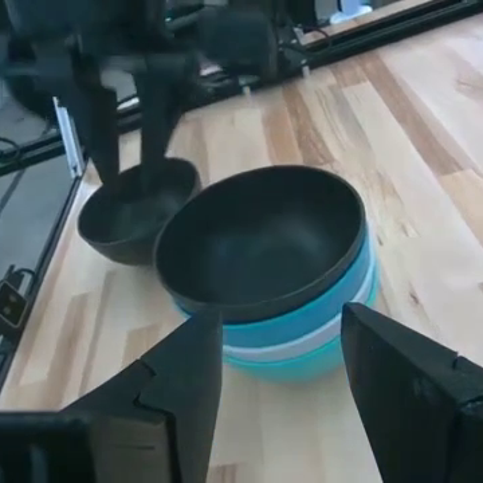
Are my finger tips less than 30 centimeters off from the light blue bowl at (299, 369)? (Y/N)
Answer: Y
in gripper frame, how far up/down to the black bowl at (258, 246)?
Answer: down: 7.2 centimeters
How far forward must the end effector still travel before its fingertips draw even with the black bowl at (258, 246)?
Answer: 23.8 centimeters
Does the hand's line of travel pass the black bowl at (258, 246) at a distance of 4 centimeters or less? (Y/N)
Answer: N
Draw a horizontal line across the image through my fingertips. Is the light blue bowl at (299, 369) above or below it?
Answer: below
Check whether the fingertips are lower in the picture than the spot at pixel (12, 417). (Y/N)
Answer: N
